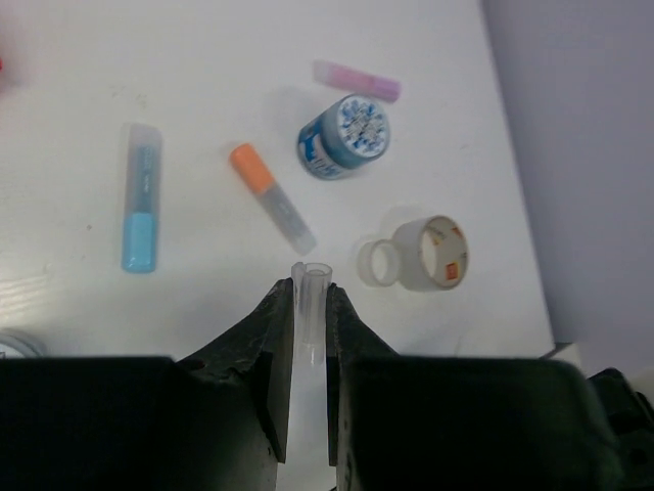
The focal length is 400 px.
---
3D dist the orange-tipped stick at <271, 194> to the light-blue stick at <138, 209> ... 0.114 metres
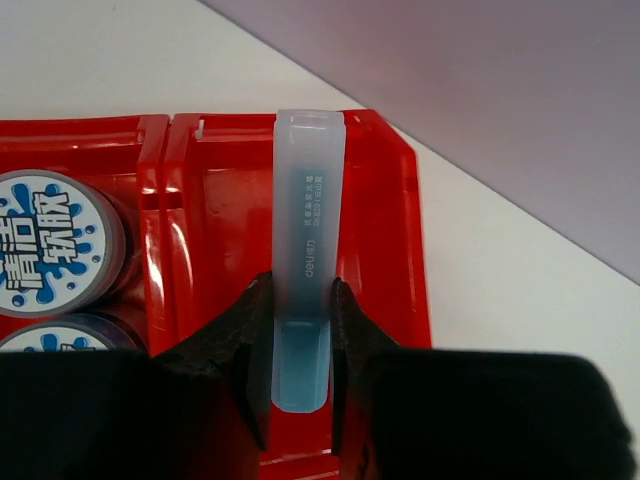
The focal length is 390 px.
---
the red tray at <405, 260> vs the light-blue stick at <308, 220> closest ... the light-blue stick
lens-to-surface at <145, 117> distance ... 0.213 metres
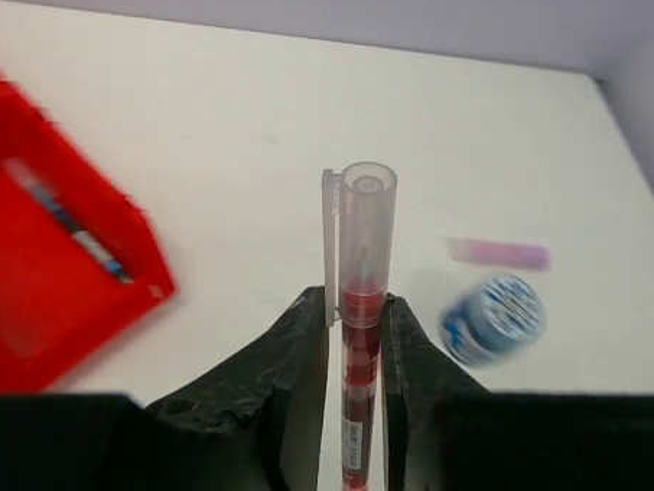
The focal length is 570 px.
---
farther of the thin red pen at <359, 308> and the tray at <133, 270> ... the tray
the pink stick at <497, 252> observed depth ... 0.576 metres
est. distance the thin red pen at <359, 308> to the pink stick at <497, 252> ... 0.471 metres
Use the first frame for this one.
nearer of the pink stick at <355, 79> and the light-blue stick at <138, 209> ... the light-blue stick
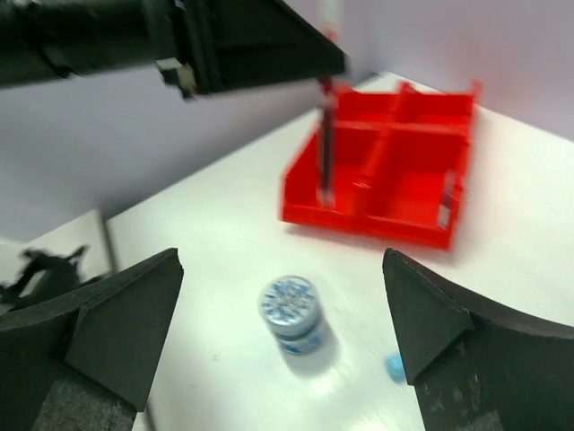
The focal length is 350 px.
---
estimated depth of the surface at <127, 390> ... 0.103 metres
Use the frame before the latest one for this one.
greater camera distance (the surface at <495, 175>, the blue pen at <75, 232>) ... the surface at <495, 175>
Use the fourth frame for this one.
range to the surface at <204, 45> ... 0.171 metres
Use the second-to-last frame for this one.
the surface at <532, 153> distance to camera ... 0.682 metres
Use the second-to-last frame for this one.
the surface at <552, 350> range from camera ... 0.550 metres
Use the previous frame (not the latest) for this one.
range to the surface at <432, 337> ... 0.513 metres
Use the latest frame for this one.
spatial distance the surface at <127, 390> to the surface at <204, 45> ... 0.151 metres
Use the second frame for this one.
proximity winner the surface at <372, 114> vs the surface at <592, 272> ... the surface at <372, 114>
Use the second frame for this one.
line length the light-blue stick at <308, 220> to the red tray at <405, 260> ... 0.078 metres
